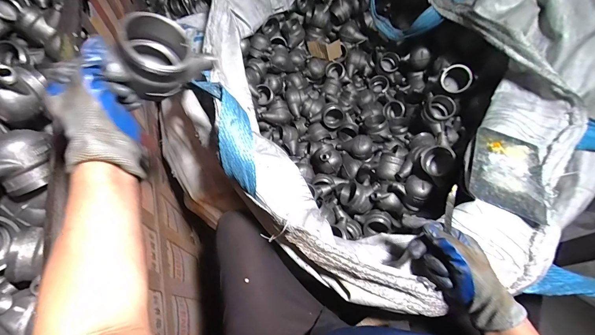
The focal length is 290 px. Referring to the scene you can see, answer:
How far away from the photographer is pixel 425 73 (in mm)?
1094

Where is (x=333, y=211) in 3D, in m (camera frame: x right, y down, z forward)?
(0.110, 0.133, 0.888)

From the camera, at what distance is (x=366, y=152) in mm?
1034

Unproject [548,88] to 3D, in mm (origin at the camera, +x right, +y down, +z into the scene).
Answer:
(524, -165, 604)

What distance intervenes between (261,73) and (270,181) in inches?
24.81

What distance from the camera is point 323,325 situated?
1.523 ft

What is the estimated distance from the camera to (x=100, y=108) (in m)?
0.290

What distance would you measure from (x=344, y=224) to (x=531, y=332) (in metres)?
0.486

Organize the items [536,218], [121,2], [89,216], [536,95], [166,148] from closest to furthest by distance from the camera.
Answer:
[89,216] < [536,218] < [536,95] < [166,148] < [121,2]

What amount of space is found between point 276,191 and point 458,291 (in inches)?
14.70

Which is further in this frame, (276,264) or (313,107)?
(313,107)

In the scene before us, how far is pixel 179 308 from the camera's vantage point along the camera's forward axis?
73.5 centimetres

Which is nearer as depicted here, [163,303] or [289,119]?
[163,303]

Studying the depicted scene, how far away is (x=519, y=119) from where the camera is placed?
64.3cm

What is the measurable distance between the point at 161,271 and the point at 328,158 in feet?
1.865

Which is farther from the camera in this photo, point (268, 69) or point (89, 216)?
point (268, 69)

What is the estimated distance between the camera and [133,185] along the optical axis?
0.308 m

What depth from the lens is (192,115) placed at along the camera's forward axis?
2.334 feet

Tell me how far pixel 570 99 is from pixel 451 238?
443 millimetres

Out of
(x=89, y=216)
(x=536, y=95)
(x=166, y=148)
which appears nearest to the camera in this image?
(x=89, y=216)

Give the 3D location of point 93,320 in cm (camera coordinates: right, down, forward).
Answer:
(-16.9, 12.7, 24.0)

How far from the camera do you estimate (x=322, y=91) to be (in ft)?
4.003

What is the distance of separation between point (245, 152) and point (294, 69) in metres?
0.777
